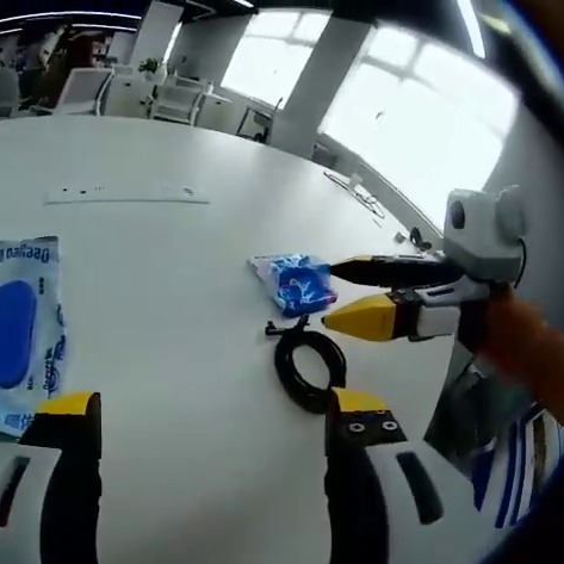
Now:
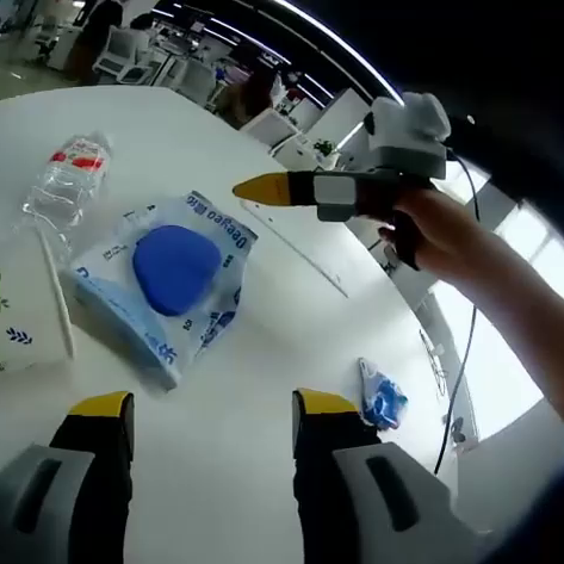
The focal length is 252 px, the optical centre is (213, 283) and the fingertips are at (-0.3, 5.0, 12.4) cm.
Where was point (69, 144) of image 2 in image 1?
out of view
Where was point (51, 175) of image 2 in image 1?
out of view
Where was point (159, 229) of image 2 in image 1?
out of view
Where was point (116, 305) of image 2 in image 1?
out of view
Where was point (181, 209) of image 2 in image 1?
out of view
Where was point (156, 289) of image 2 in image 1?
out of view
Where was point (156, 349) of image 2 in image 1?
[19, 425]
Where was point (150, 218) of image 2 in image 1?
out of view
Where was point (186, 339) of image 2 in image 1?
[34, 399]
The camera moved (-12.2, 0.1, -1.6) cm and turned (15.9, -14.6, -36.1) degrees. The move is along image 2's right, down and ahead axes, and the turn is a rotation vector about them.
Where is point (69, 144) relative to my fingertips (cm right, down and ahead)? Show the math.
Same point in image 1: out of view, so can't triangulate
Estimated depth ≈ 16.0 cm
Right of the camera ≈ -11.9 cm
Down from the camera ≈ -11.5 cm
Offset = (right, down, depth) - fingertips = (-11.9, -11.5, 16.0) - (-0.3, 5.0, 12.4) = (-11.6, -16.5, 3.6) cm
If I closed now, would that point be between the fingertips? no
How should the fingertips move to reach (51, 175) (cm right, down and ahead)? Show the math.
Same point in image 1: out of view, so can't triangulate
Estimated depth ≈ 13.5 cm
Right of the camera ≈ -11.1 cm
Down from the camera ≈ -7.4 cm
Offset = (right, down, depth) - fingertips = (-11.1, -7.4, 13.5) - (-0.3, 5.0, 12.4) = (-10.8, -12.4, 1.1) cm
If I closed now, would that point be between the fingertips? no
